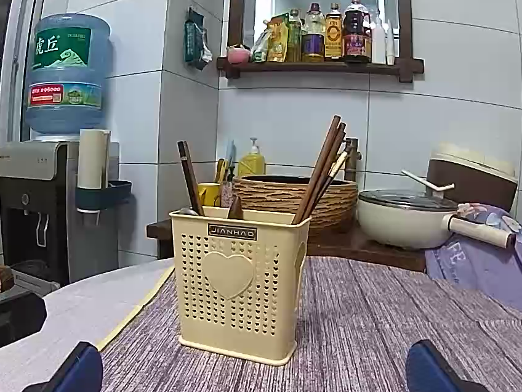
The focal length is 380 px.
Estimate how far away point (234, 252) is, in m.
0.38
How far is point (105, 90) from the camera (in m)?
1.16
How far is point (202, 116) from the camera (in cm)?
136.1
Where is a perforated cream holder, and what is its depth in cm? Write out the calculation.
Location: (237, 270)
Opposite edges: (175, 277), (298, 291)
Span in the image = √((298 − 175)² + (291 − 277)²) = 124 px
True span ≈ 13.6 cm
Depth = focal length × true span / span in the image = 380 × 13.6 / 124 = 41.7 cm
